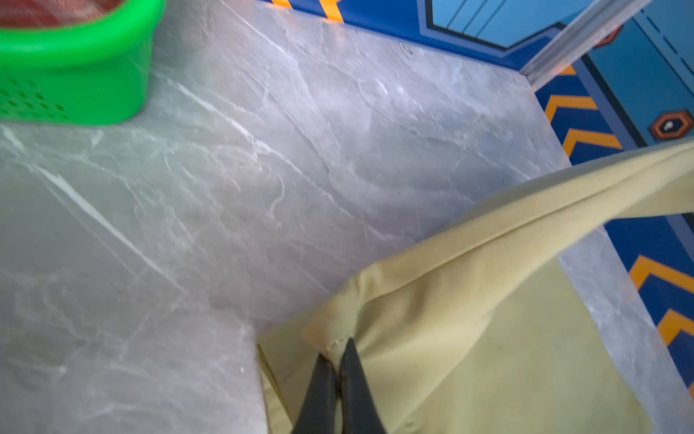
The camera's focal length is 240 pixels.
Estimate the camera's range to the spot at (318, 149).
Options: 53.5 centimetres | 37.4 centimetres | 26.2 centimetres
26.2 centimetres

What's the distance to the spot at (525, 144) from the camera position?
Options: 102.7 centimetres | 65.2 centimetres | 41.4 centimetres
41.4 centimetres

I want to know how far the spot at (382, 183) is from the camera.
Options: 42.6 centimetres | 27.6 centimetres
27.6 centimetres

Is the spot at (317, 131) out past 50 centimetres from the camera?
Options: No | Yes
No

